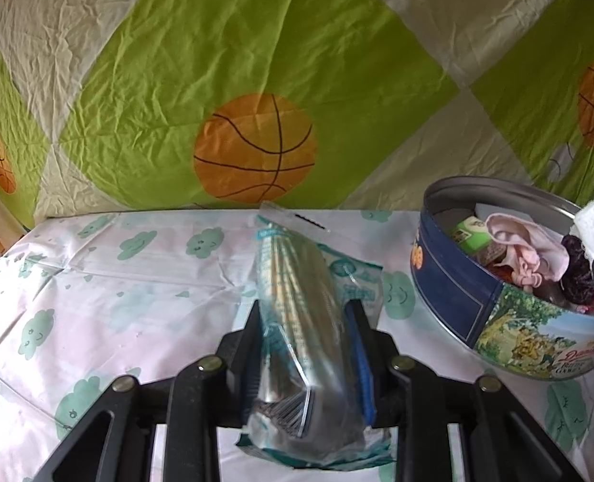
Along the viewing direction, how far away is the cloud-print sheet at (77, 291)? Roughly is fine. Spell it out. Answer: twenty-five centimetres
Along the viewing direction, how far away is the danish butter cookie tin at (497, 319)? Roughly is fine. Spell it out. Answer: fifteen centimetres
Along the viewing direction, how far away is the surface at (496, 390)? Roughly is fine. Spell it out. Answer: six centimetres
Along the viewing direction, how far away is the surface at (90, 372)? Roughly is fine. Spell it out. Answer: seventeen centimetres
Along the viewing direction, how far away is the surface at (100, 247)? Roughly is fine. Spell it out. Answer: thirty-two centimetres
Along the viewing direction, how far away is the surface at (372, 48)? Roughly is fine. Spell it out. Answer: twenty-five centimetres
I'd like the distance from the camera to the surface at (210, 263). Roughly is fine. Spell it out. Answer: twenty-nine centimetres
